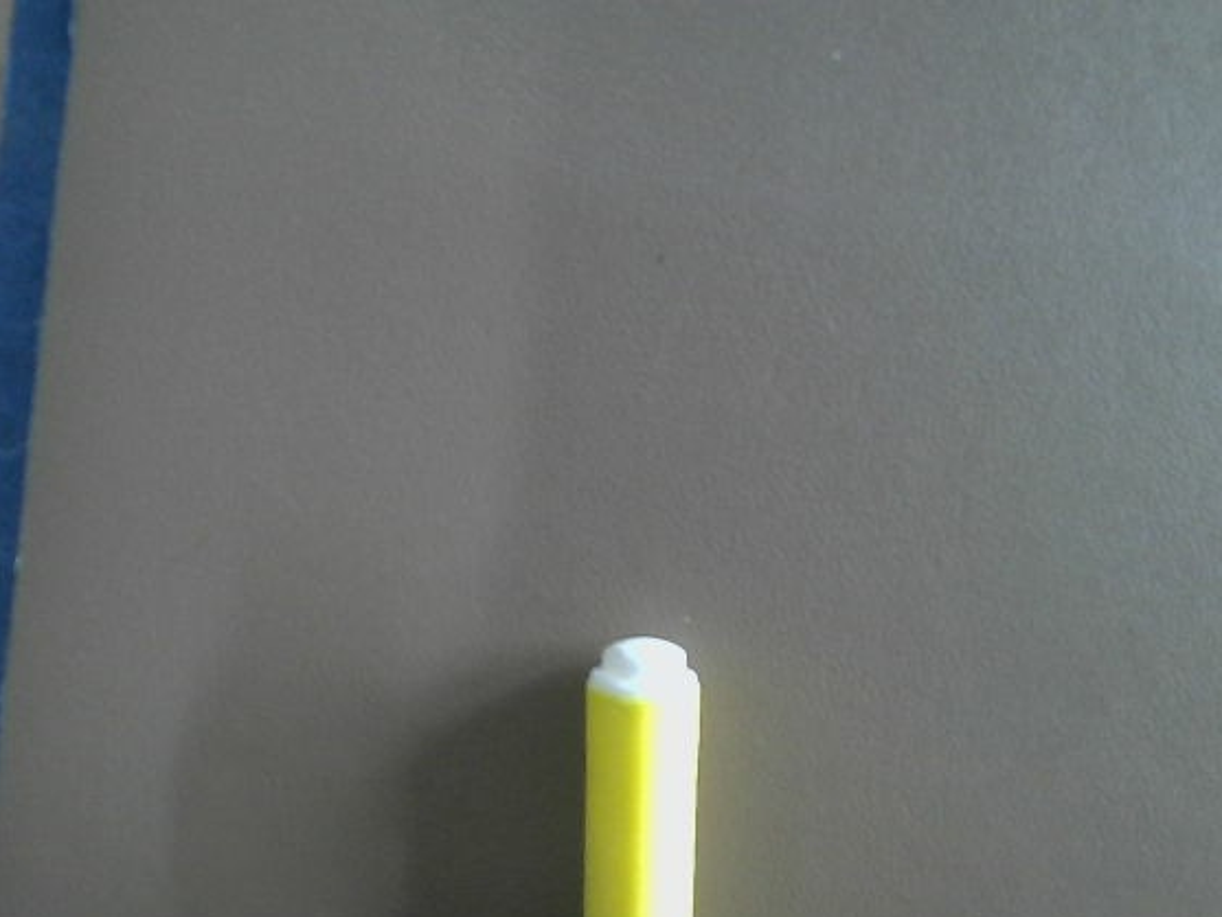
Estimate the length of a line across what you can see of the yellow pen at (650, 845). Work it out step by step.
Physical span ≈ 1.6 cm
Edge pixels: (584, 845), (694, 846)
Apparent span = sqrt((694 - 584)^2 + (846 - 845)^2) = 110 px
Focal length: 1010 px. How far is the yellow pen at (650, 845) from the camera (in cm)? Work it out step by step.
Depth = focal length * physical span / apparent span = 1010 * 1.6 / 110 = 14.7 cm
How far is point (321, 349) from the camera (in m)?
0.153
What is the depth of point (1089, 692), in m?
0.152
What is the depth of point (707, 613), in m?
0.153
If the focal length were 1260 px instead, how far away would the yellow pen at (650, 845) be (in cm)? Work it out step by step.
Depth = focal length * physical span / apparent span = 1260 * 1.6 / 110 = 18.3 cm
